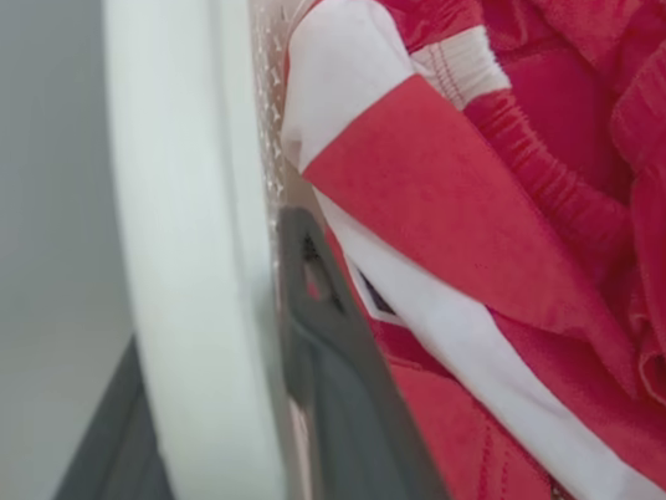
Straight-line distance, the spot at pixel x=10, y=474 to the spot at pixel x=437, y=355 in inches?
Best guess: 11.7 inches.
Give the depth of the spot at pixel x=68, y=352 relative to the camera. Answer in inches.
Around 13.6 inches.
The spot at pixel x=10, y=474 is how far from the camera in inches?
Approximately 13.2 inches.
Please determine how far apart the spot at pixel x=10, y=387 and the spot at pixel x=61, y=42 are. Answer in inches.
It's about 8.3 inches.
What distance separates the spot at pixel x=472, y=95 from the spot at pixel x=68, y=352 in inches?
It's about 11.4 inches.
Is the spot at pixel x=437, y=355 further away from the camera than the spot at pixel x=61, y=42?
No.
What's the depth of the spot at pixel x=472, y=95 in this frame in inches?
About 5.9 inches from the camera.
